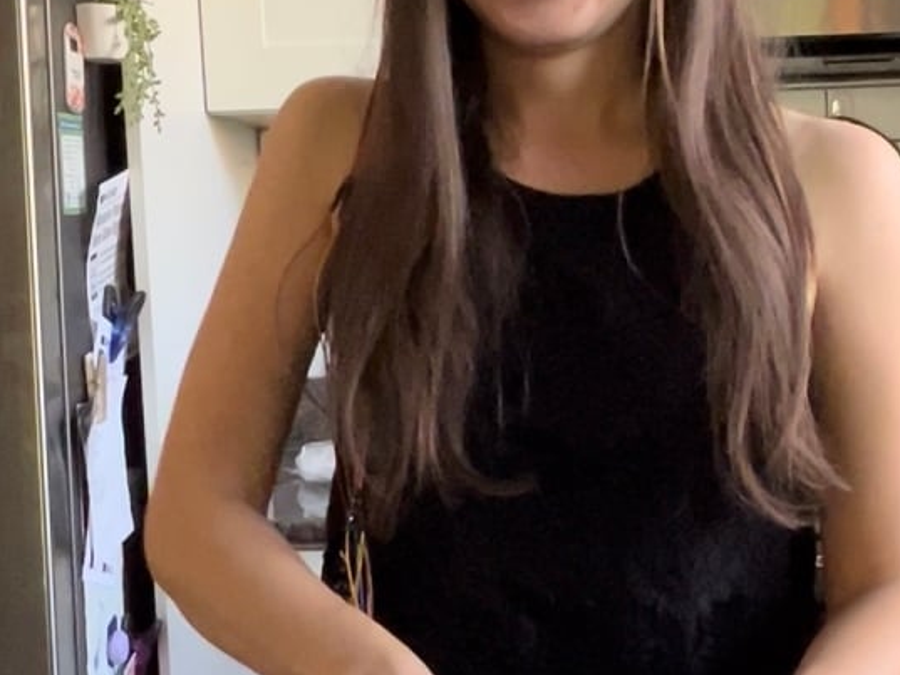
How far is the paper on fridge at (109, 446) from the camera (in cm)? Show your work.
Endpoints: (107, 344), (110, 574)
True span ≈ 22.9 cm
Apparent span = √((110 - 107)² + (574 - 344)²) = 230 px
Focal length ≈ 1590 px
Depth = focal length · true span / apparent span = 1590 · 22.9 / 230 = 158.3 cm
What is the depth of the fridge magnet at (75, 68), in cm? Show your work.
Endpoints: (72, 22), (76, 114)
True span ≈ 8.9 cm
Apparent span = √((76 - 72)² + (114 - 22)²) = 92 px
Depth = focal length · true span / apparent span = 1590 · 8.9 / 92 = 153.8 cm
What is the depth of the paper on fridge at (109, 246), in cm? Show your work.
Endpoints: (111, 177), (97, 341)
True span ≈ 16.5 cm
Apparent span = √((111 - 97)² + (341 - 177)²) = 165 px
Depth = focal length · true span / apparent span = 1590 · 16.5 / 165 = 159.0 cm
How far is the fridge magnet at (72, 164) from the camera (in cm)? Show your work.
Endpoints: (69, 113), (74, 216)
True span ≈ 9.9 cm
Apparent span = √((74 - 69)² + (216 - 113)²) = 103 px
Depth = focal length · true span / apparent span = 1590 · 9.9 / 103 = 152.8 cm
